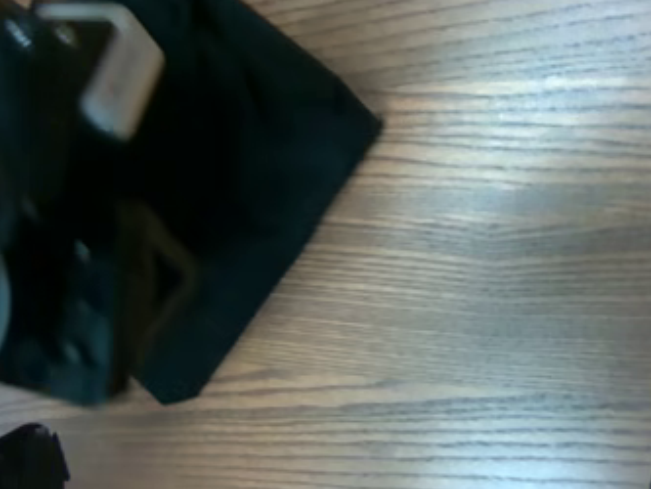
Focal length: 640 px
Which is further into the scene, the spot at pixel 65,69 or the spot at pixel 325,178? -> the spot at pixel 325,178
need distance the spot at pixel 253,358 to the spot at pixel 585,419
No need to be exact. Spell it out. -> one hundred ninety-five millimetres
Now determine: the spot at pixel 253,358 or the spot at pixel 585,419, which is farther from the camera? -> the spot at pixel 253,358
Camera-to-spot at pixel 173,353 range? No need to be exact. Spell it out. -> four hundred nine millimetres
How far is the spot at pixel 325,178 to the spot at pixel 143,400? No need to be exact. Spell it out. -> two hundred seven millimetres
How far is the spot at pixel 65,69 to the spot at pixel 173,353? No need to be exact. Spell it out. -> two hundred forty-five millimetres
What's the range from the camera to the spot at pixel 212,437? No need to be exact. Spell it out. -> four hundred twenty-one millimetres
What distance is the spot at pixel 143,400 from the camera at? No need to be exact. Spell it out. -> four hundred thirty-eight millimetres
